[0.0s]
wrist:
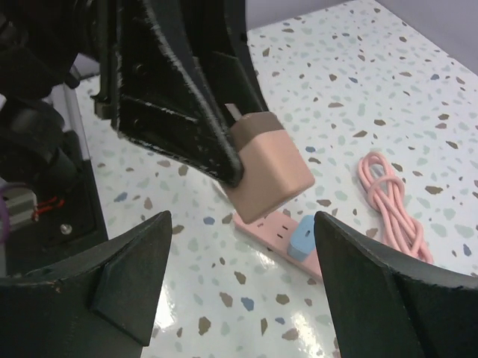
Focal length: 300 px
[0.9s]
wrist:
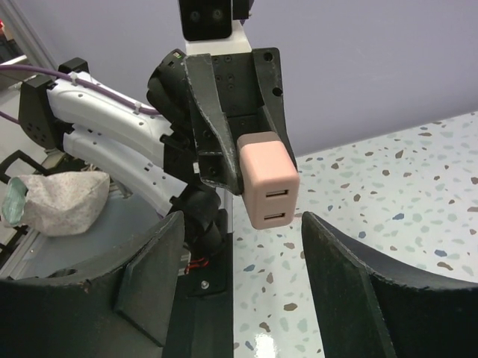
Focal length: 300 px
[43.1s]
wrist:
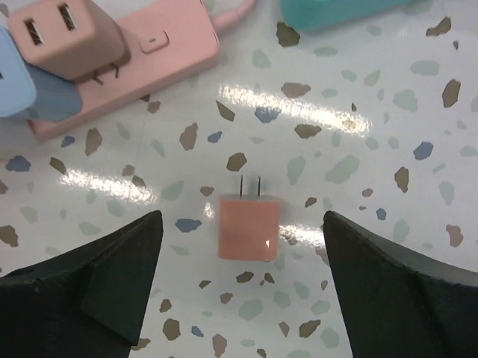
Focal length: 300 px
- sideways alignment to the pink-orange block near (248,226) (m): right by 0.004
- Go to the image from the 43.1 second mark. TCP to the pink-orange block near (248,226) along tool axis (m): 0.024
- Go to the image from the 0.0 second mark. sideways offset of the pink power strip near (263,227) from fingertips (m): right by 0.024
